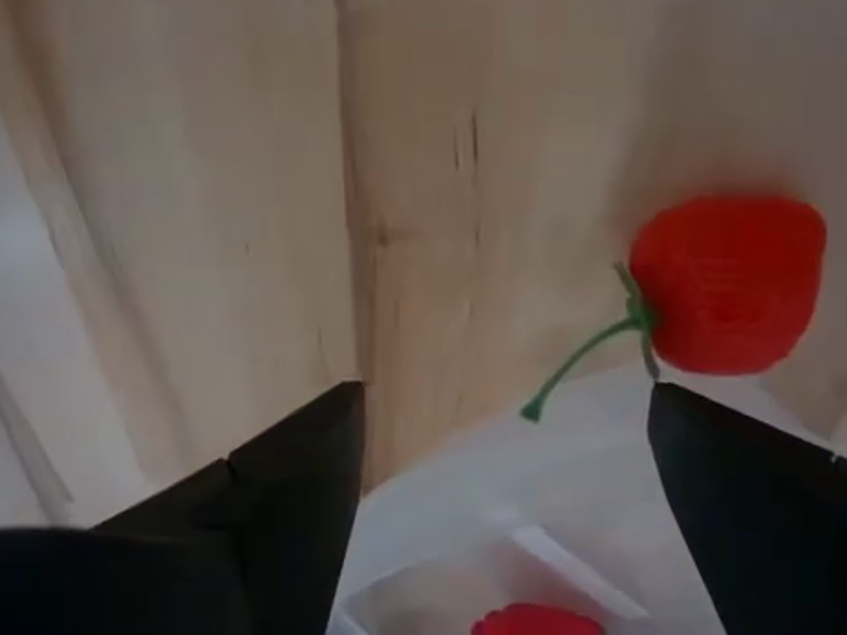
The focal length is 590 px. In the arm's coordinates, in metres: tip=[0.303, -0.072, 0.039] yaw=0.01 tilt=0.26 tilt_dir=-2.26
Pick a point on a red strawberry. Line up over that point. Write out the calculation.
Red strawberry: pixel (727, 282)
Where the gripper would land: (527, 283)
Error right in the picture ≈ 0.038 m
Error up in the picture ≈ 0.020 m
Picture right, in the arm's axes = (cos(yaw), sin(yaw)) = (cos(0.01), sin(0.01)) = (1.000, 0.010)
Picture up, in the arm's axes = (-sin(yaw), cos(yaw)) = (-0.010, 1.000)
Move = error right * picture right + error up * picture up = 0.038 * (1.000, 0.010) + 0.020 * (-0.010, 1.000) = (0.038, 0.020) m
New position = tip + move = (0.303, -0.072) + (0.038, 0.020) = (0.341, -0.052) m
Distance to move = sqrt(0.038^2 + 0.020^2) = 0.043 m
Lined up before moving (within 0.02 m)? 0.043 >= 0.02, so no
